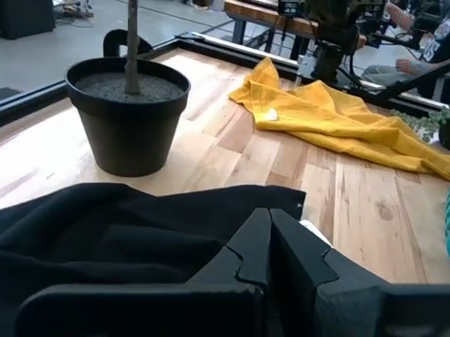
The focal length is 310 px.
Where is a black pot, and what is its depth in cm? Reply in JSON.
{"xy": [130, 128], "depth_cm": 28.6}
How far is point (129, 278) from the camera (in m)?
0.204
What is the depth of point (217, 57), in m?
0.753
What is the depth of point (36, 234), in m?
0.196
